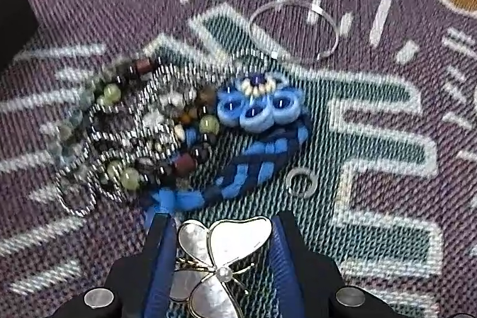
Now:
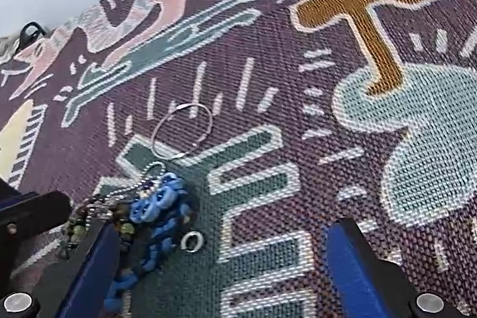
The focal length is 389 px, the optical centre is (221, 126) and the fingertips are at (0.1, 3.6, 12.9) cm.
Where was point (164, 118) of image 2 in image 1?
[269, 5]
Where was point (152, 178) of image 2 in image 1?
[257, 73]
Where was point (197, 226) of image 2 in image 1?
[308, 163]
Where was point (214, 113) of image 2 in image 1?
[341, 33]
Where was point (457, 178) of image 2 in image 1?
out of view
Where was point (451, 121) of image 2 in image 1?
out of view
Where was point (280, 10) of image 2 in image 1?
out of view
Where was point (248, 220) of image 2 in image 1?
[375, 183]
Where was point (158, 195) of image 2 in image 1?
[277, 101]
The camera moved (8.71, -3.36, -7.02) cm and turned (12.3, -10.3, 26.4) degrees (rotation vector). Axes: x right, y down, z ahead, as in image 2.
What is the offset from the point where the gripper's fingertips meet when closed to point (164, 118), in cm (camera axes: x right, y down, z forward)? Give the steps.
Match in image 1: (269, 5)
Lens distortion: small
Without the rotation = (269, 5) rotated by (-12.3, 10.3, -26.4) degrees = (296, 64)
Shift in x = 296 − 164 = 132 px
Pixels from centre = 296 − 221 = 75 px
Depth = (focal length × move right − pixels from centre × move ahead) / shift = (389 × 8.71 − 75 × (-7.02)) / 132 = (3388.19 − (-526.5)) / 132 = 3914.69 / 132 = 29.7 cm
Right of the camera = (x − centre x) × depth / focal length = (164 − 221) × 29.7 / 389 = -4.4 cm
Down from the camera = (y − centre y) × depth / focal length = (118 − 126) × 29.7 / 389 = -0.6 cm
From the fingertips = (right, down, depth) − fingertips = (-4.4, -0.6, 29.7) − (0.1, 3.6, 12.9) = (-4.5, -4.2, 16.8) cm
If I closed now, would that point be between the fingertips? no
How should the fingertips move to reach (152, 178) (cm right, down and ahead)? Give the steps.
Match in image 1: (257, 73)
Lens distortion: small
Without the rotation = (257, 73) rotated by (-12.3, 10.3, -26.4) degrees = (317, 127)
Shift in x = 317 − 152 = 165 px
Pixels from centre = 317 − 221 = 96 px
Depth = (focal length × move right − pixels from centre × move ahead) / shift = (389 × 8.71 − 96 × (-7.02)) / 165 = (3388.19 − (-673.92)) / 165 = 4062.11 / 165 = 24.6 cm
Right of the camera = (x − centre x) × depth / focal length = (152 − 221) × 24.6 / 389 = -4.4 cm
Down from the camera = (y − centre y) × depth / focal length = (178 − 126) × 24.6 / 389 = 3.3 cm
From the fingertips = (right, down, depth) − fingertips = (-4.4, 3.3, 24.6) − (0.1, 3.6, 12.9) = (-4.5, -0.3, 11.7) cm
If I closed now, would that point be between the fingertips? no
